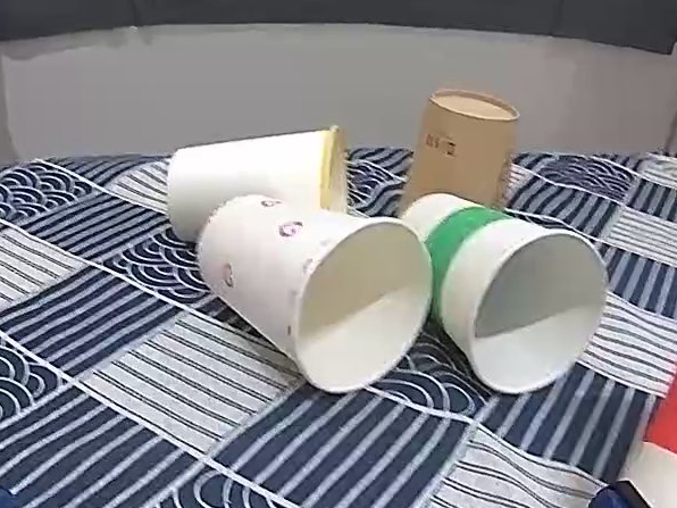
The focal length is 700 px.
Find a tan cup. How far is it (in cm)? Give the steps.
Location: (462, 144)
Opposite edges: (415, 145), (511, 161)
Size in pixels = sqrt((511 - 415)^2 + (161 - 145)^2) = 97 px
Physical size ≈ 5.2 cm
Distance from the camera = focal length * physical size / size in pixels = 700 * 5.2 / 97 = 37.5 cm
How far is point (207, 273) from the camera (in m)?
0.32
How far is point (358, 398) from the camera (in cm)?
28.7
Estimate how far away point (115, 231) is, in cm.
40.8
